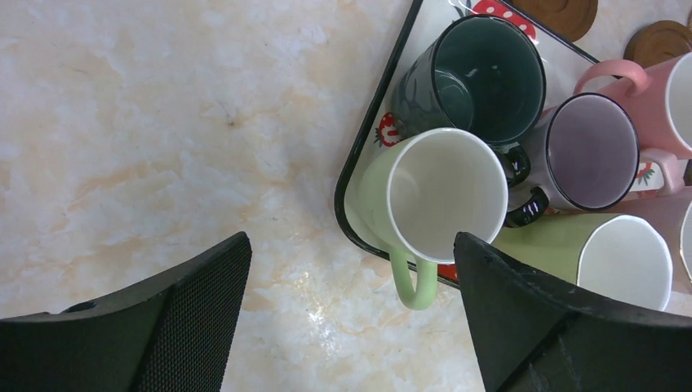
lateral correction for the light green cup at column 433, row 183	right
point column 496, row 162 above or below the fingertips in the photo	above
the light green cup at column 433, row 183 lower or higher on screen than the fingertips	higher
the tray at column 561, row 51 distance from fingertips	35.0 centimeters
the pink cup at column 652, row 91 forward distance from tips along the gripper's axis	14.7 centimeters
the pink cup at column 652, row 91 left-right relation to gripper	right
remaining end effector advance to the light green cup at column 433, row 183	10.3 centimeters
